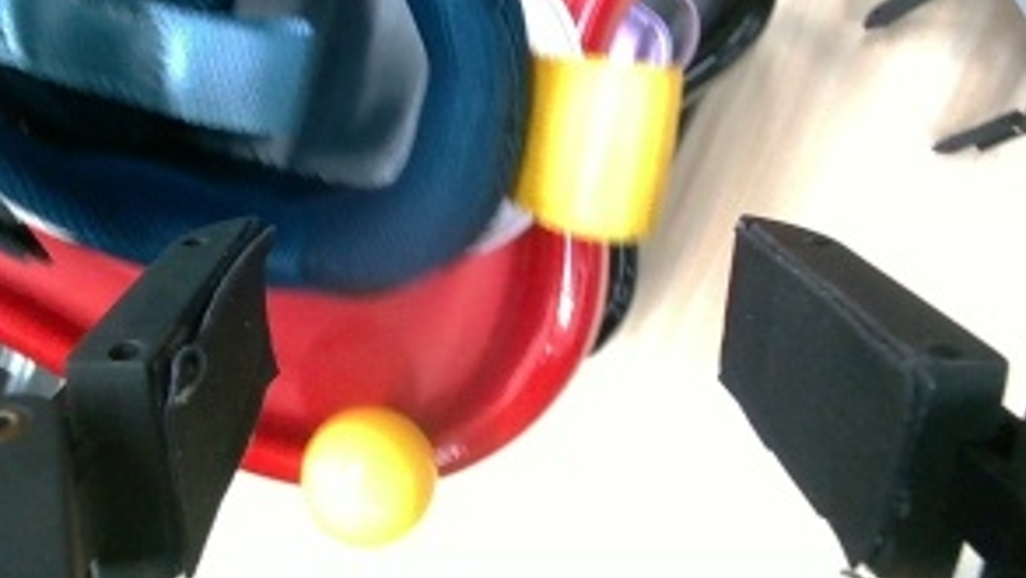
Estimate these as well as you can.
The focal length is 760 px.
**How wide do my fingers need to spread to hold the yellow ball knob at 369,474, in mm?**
Best guess: 30 mm.

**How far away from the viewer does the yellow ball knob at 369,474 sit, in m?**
Around 0.164 m.

